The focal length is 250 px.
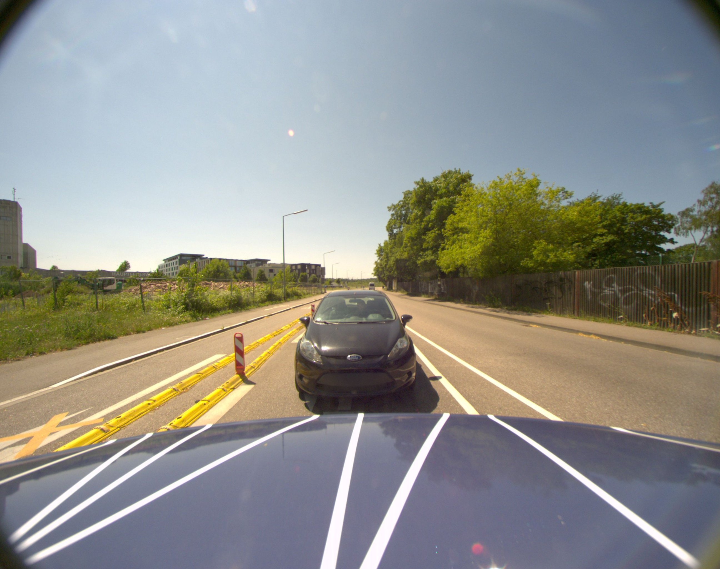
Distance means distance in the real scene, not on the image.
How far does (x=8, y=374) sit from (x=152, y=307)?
8247 millimetres

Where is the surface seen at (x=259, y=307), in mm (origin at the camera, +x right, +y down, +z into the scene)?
(-7272, 1401, 18022)

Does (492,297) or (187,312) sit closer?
(187,312)

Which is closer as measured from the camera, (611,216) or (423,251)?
(423,251)

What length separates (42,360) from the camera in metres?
5.82

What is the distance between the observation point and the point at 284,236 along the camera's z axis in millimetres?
24344

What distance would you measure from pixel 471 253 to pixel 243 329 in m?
12.2

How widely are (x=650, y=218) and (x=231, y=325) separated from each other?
66855 millimetres

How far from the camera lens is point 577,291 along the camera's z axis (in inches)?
430

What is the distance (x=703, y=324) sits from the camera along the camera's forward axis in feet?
23.3

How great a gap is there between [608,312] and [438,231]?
1396 centimetres

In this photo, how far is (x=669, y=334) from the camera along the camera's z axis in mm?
7567

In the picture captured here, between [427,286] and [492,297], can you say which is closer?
[492,297]

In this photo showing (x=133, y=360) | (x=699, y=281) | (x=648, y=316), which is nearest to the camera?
(x=133, y=360)

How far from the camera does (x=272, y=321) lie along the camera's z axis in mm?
12547

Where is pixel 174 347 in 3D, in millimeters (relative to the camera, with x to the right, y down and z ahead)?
(-5244, 1671, 7085)

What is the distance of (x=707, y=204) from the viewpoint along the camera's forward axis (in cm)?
4562

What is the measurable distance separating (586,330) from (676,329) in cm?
205

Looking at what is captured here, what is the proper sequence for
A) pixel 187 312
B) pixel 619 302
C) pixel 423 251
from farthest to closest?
1. pixel 423 251
2. pixel 187 312
3. pixel 619 302

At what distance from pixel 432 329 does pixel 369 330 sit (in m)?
6.22

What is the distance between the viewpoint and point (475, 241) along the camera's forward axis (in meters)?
15.1

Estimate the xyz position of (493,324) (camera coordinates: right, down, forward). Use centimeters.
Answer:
(571, 162, 1095)

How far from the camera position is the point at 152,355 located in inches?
248
